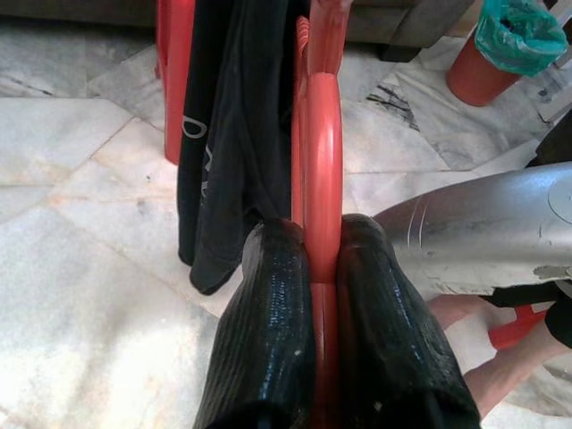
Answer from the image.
Prompt: distance camera the spot at x=471, y=267
Measure in m. Tell me briefly.
Response: Close to 0.282 m.

Prompt: Please tell me the depth of the spot at x=165, y=58 as seen from the camera. Measure in m. Tell me briefly.
Response: Estimated at 0.827 m.

Prompt: The spot at x=181, y=365 and the spot at x=385, y=143: which one is nearer to the camera? Tell me briefly.
Response: The spot at x=181, y=365 is closer.

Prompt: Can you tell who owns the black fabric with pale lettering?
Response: No, I can't tell who owns it.

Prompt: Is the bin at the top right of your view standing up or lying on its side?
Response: It is standing upright on the floor.

Prompt: Who's closer to the camera, the red bar at pixel x=322, y=171 or the spot at x=63, y=126? Use a full sentence.
Response: It looks like the red bar at pixel x=322, y=171 is nearer.

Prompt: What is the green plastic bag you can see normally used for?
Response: It is normally used to line a bin and hold the rubbish.

